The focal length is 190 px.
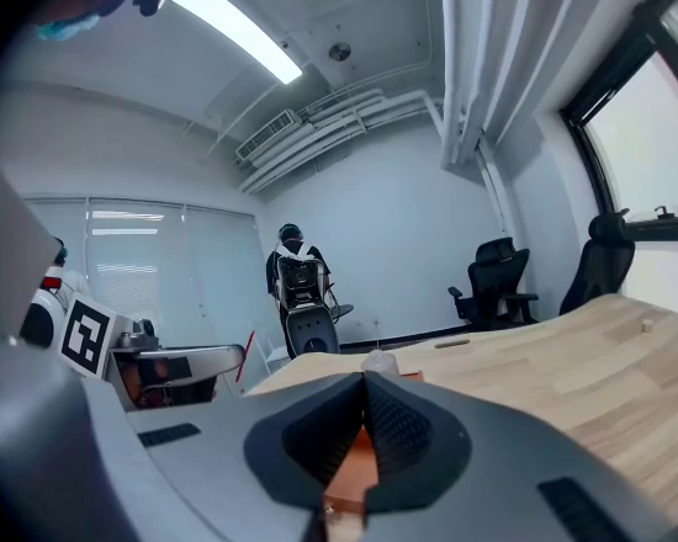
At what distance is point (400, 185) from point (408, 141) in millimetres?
613

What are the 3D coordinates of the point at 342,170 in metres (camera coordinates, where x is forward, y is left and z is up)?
(2.378, -0.019, 1.365)

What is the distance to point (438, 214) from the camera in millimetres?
1885

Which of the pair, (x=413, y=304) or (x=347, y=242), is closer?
(x=413, y=304)

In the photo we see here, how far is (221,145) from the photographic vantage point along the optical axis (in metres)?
2.316

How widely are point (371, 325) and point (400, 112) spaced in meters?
2.628

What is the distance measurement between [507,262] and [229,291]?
2.819 meters

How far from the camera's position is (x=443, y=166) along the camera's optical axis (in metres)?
1.794

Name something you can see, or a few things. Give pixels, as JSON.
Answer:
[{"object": "box", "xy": [355, 465]}]

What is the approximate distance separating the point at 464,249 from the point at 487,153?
3.342ft

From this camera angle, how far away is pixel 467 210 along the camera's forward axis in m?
1.732

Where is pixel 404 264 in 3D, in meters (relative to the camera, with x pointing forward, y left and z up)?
(2.097, -0.773, 0.084)

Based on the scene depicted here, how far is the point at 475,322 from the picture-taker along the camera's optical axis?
1264mm

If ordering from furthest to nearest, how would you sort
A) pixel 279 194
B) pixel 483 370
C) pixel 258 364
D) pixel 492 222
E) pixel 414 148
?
pixel 279 194 > pixel 258 364 > pixel 414 148 > pixel 492 222 > pixel 483 370

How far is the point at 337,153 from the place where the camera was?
2.399m

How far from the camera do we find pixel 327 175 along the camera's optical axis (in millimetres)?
2481

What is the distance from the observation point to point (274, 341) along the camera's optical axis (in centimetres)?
254.3

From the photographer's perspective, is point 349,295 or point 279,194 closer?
point 349,295
